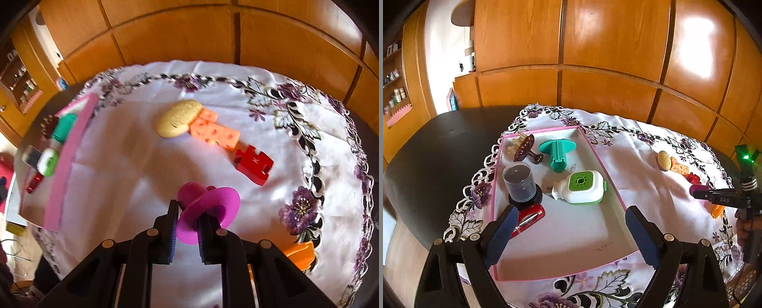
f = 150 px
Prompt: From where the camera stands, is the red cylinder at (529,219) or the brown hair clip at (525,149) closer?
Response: the red cylinder

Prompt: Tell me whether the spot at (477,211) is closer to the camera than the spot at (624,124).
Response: yes

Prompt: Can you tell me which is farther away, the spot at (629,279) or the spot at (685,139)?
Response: the spot at (685,139)

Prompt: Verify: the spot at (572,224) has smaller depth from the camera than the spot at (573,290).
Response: no

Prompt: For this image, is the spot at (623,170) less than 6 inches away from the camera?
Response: no

